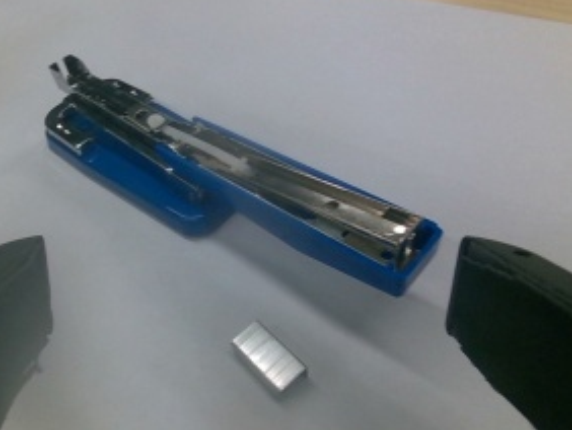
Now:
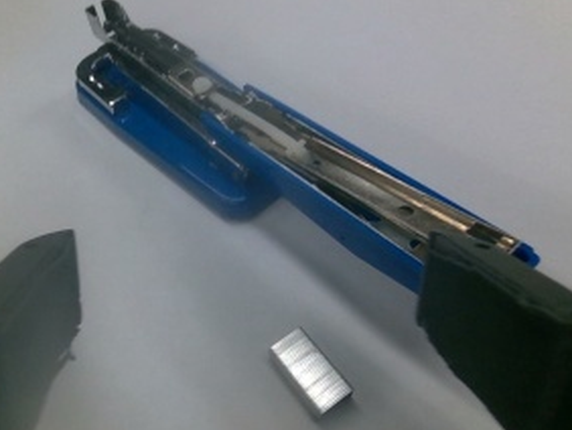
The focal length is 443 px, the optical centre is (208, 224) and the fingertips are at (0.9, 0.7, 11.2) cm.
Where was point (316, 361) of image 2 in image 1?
[273, 347]
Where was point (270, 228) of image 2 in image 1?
[228, 240]
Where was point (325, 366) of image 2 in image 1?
[281, 350]
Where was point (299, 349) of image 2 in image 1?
[257, 339]
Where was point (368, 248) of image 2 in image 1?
[307, 242]
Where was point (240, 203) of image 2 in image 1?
[198, 221]
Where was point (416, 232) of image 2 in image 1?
[347, 223]
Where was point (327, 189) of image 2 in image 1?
[268, 196]
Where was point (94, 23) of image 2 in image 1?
[58, 78]
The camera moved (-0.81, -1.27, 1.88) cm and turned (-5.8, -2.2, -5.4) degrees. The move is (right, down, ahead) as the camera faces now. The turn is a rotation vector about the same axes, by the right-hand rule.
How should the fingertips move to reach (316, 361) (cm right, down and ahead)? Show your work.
Same point in image 1: (273, 347)
Lens distortion: small
Corrected for the turn = (273, 347) rotated by (5.8, 2.2, 5.4) degrees = (279, 307)
Shift in y = 307 - 361 = -54 px
Pixels from centre = 307 - 224 = 83 px
Depth = (focal length × move down - pixels from centre × move ahead) / shift = (443 × (-1.27) - 83 × 1.88) / (-54) = (-562.61 - 156.04) / (-54) = -718.65 / (-54) = 13.3 cm
Right of the camera = (x - centre x) × depth / focal length = (316 - 208) × 13.3 / 443 = 3.2 cm
Down from the camera = (y - centre y) × depth / focal length = (361 - 224) × 13.3 / 443 = 4.1 cm
From the fingertips = (right, down, depth) - fingertips = (3.2, 4.1, 13.3) - (0.9, 0.7, 11.2) = (2.3, 3.4, 2.1) cm
Between the fingers? no
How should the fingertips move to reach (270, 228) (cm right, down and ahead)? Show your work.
Same point in image 1: (228, 240)
Lens distortion: small
Corrected for the turn = (228, 240) rotated by (5.8, 2.2, 5.4) degrees = (246, 198)
Shift in y = 198 - 228 = -30 px
Pixels from centre = 198 - 224 = -26 px
Depth = (focal length × move down - pixels from centre × move ahead) / shift = (443 × (-1.27) - (-26) × 1.88) / (-30) = (-562.61 - (-48.88)) / (-30) = -513.73 / (-30) = 17.1 cm
Right of the camera = (x - centre x) × depth / focal length = (270 - 208) × 17.1 / 443 = 2.4 cm
Down from the camera = (y - centre y) × depth / focal length = (228 - 224) × 17.1 / 443 = 0.2 cm
From the fingertips = (right, down, depth) - fingertips = (2.4, 0.2, 17.1) - (0.9, 0.7, 11.2) = (1.5, -0.5, 5.9) cm
Between the fingers? no
